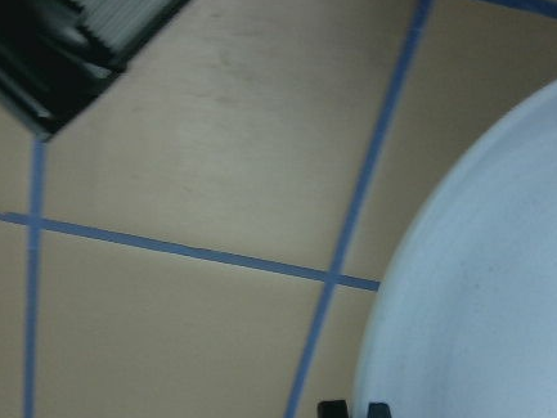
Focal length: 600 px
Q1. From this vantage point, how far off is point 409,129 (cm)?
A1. It's 42.9 cm away.

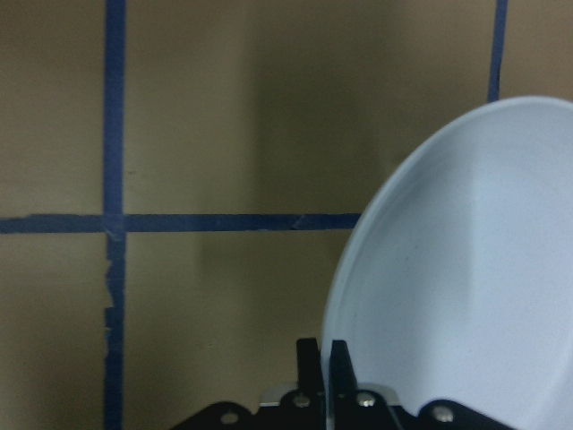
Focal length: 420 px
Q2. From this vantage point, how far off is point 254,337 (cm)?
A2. It's 25.2 cm away.

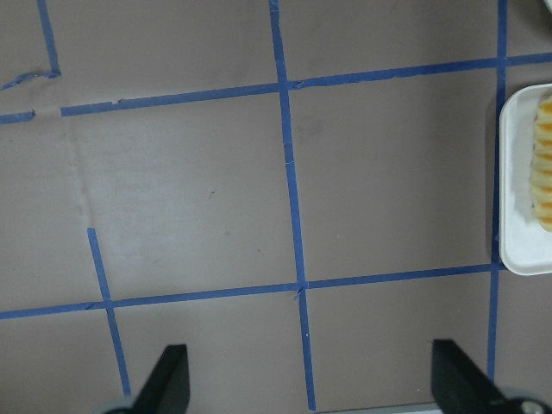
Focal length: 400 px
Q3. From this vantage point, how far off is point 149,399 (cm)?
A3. It's 11.1 cm away.

